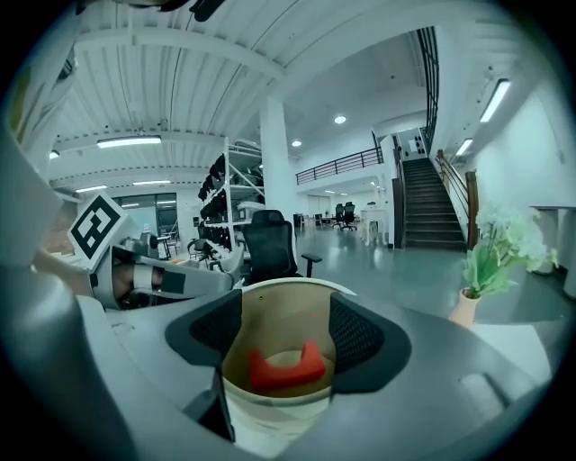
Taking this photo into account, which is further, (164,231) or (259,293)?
(164,231)

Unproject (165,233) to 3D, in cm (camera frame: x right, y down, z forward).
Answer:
(-409.0, 24.7, 372.0)

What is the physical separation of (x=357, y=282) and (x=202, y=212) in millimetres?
2898

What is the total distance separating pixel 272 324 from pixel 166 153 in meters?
4.25

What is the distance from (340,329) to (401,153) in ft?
21.59

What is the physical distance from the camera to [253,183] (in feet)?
5.28

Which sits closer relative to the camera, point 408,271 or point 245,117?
point 408,271

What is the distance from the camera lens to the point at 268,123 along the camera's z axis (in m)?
1.41

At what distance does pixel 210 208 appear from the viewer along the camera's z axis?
1.90 metres

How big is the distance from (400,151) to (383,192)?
11.259ft

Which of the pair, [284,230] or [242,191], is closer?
[284,230]

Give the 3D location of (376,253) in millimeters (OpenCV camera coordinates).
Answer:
(1586, 473, 2100)

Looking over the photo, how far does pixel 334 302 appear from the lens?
0.07 m

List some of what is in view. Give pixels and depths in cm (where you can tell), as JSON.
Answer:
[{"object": "red block", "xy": [286, 372]}, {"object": "container", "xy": [274, 316], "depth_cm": 20.1}]

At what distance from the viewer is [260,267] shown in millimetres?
1284

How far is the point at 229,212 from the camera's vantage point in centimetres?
137.5

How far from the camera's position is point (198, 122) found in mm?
1758

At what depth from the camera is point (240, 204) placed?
5.296ft
